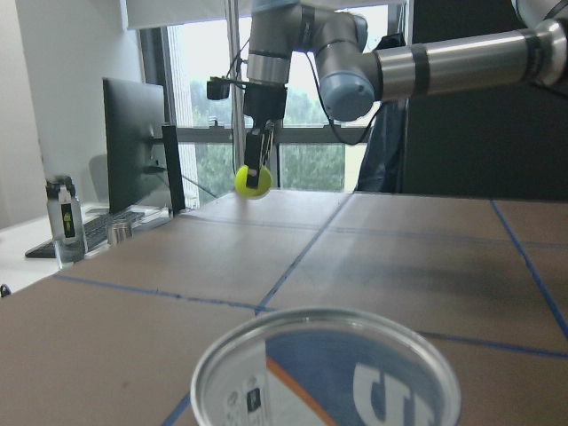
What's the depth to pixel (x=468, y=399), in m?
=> around 0.410 m
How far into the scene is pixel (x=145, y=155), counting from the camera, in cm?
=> around 116.5 cm
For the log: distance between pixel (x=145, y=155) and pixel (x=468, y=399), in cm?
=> around 101.3 cm
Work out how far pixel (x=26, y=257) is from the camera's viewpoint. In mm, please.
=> around 1095 mm
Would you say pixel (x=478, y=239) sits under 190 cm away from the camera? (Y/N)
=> Y
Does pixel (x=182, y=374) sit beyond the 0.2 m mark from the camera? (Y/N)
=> Y
